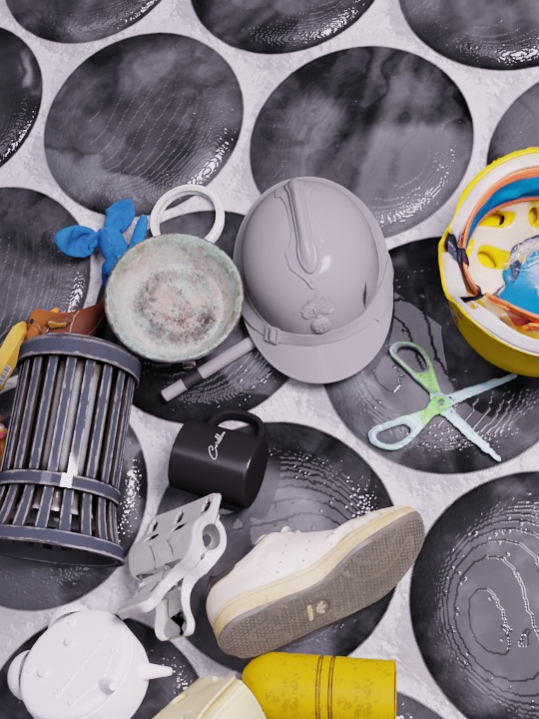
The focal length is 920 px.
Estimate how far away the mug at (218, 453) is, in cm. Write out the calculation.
Edge pixels: (169, 458), (268, 458)
True size ≈ 10.9 cm
Size in the image = 268 - 169 = 99 px
Depth = focal length × true size / size in the image = 920 × 10.9 / 99 = 101.3 cm
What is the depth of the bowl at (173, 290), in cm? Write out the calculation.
Edge pixels: (104, 298), (243, 298)
True size ≈ 15.8 cm
Size in the image = 243 - 104 = 139 px
Depth = focal length × true size / size in the image = 920 × 15.8 / 139 = 104.6 cm
